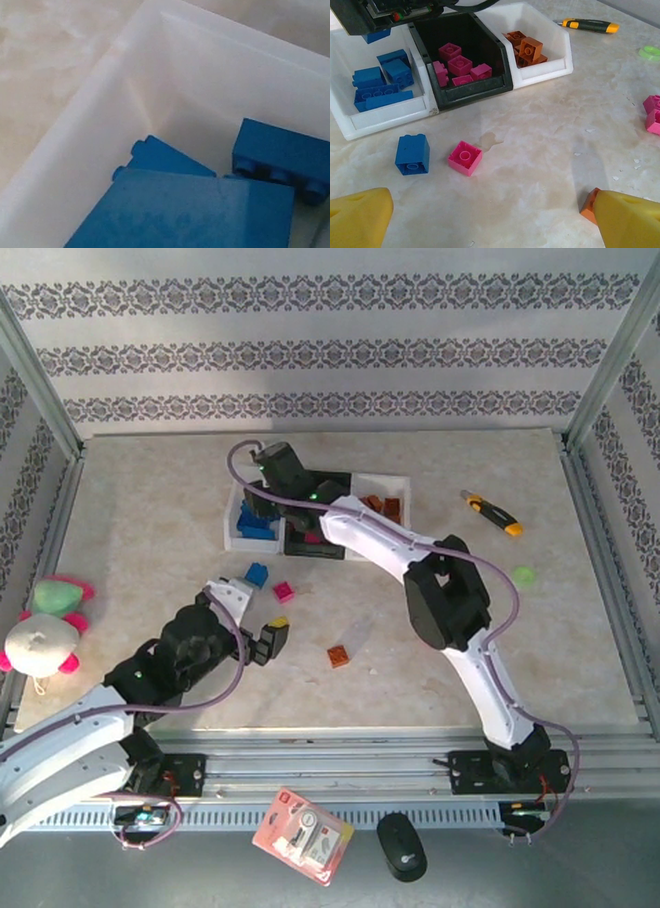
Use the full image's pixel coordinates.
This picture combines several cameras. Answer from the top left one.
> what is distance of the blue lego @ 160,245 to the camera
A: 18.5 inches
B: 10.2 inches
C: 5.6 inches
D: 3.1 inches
D
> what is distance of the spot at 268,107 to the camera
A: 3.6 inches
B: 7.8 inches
B
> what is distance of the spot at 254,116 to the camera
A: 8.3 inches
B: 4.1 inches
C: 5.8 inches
A
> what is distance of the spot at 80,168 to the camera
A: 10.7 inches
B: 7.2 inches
B
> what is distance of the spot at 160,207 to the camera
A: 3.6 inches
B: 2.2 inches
A
